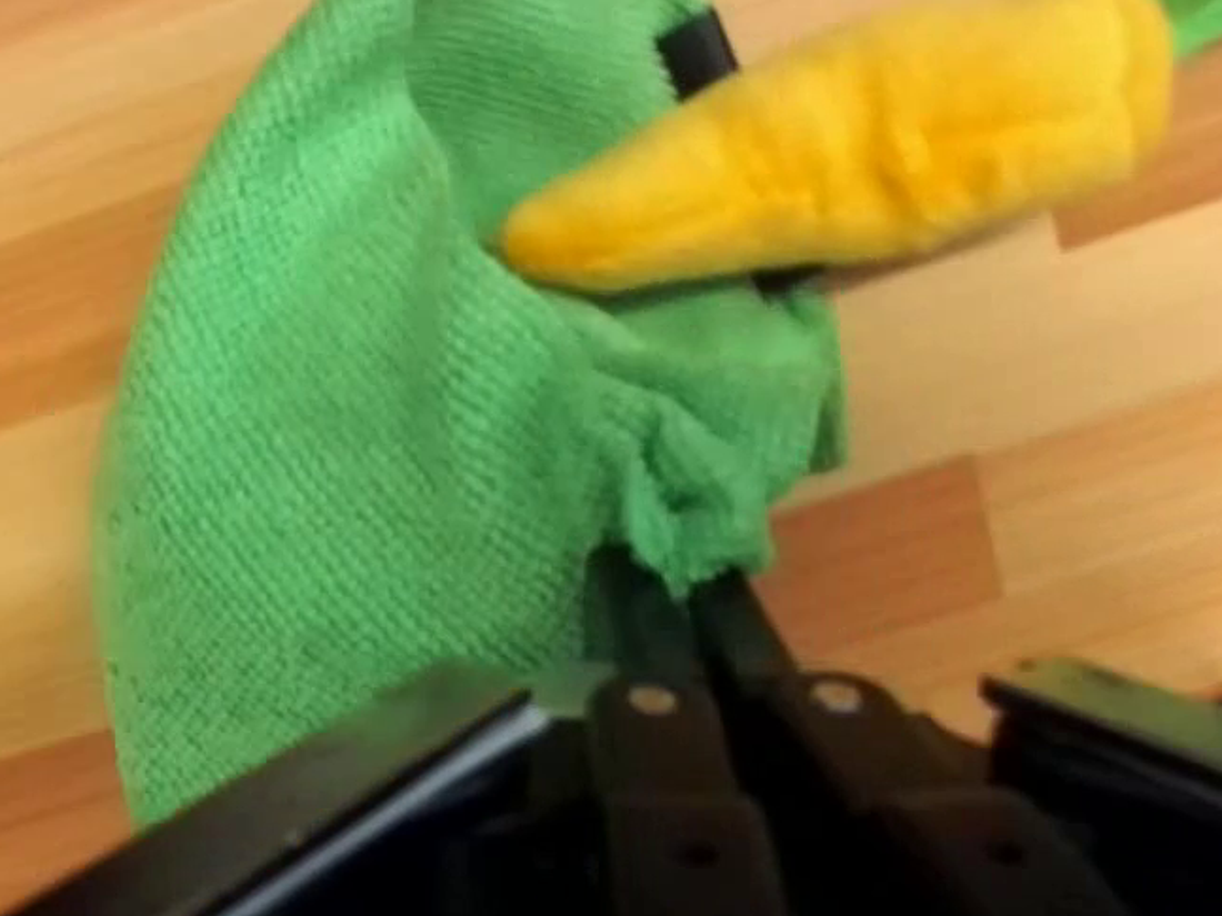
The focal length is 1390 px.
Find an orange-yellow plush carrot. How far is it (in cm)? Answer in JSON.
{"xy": [947, 116], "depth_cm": 20.1}
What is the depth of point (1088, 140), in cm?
20.4
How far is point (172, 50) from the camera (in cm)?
23.9
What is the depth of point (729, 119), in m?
0.20
